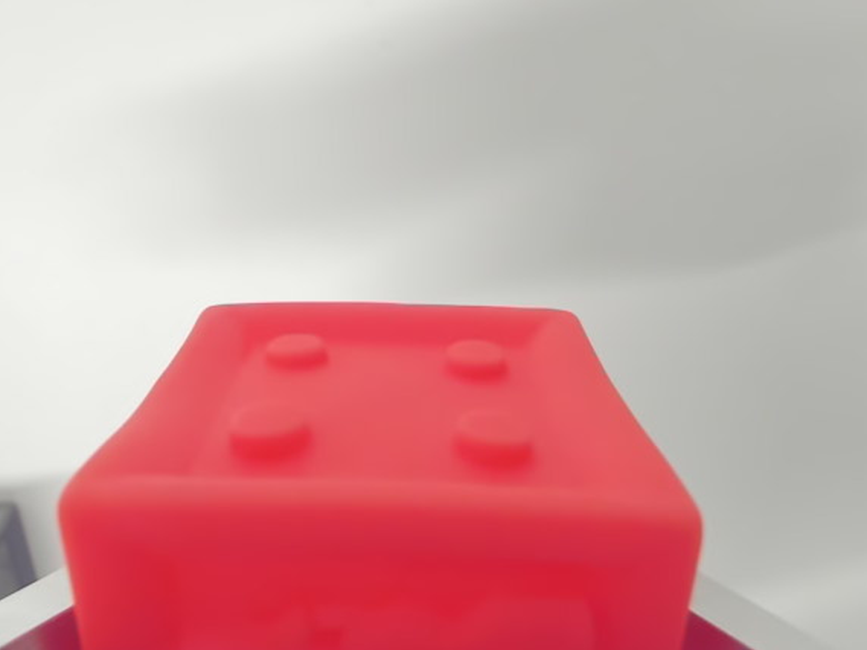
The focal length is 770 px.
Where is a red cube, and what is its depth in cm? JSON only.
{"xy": [349, 490], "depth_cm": 6.7}
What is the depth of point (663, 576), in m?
0.069
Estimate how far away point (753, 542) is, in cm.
25.3
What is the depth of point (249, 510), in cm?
6.6
